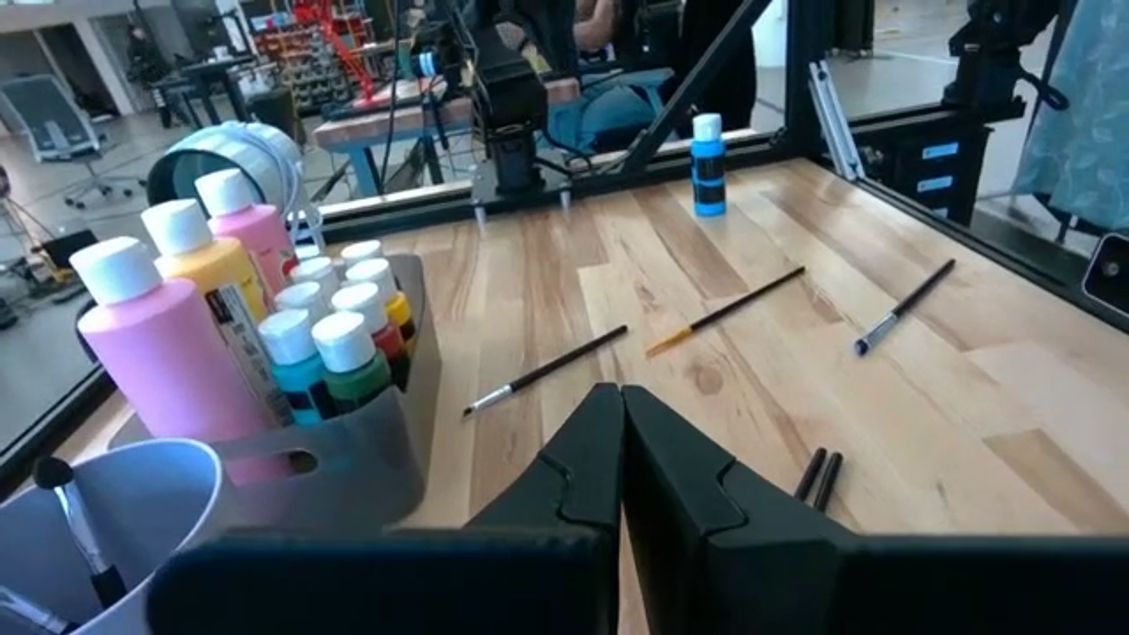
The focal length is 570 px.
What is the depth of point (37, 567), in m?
0.169
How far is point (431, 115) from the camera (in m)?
1.632
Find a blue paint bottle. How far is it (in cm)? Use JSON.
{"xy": [708, 147], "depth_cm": 57.3}
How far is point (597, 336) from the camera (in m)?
0.439
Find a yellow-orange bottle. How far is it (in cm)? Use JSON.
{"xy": [205, 258], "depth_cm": 30.2}
